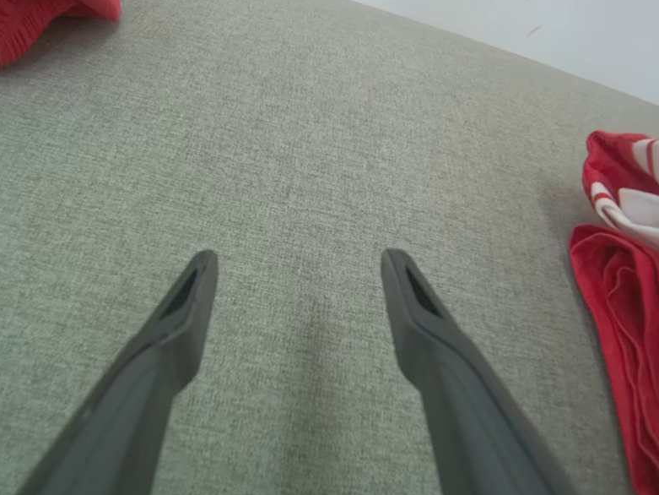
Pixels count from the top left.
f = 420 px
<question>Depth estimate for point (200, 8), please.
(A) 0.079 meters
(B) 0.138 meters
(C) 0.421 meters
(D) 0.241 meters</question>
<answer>(D)</answer>
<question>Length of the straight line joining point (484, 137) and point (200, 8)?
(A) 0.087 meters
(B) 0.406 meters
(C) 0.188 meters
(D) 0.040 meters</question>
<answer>(C)</answer>
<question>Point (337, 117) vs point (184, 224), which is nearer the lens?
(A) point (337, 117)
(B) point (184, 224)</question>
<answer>(B)</answer>
